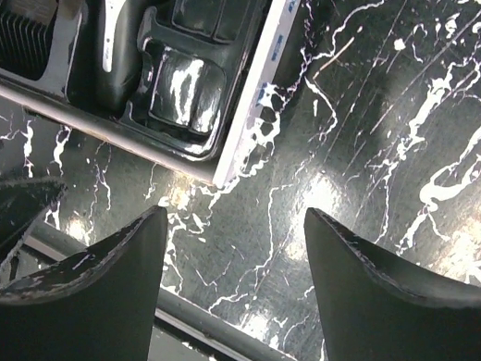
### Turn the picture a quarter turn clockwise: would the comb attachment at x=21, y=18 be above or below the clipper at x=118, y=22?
above

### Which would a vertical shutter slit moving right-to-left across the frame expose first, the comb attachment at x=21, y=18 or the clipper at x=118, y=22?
the clipper

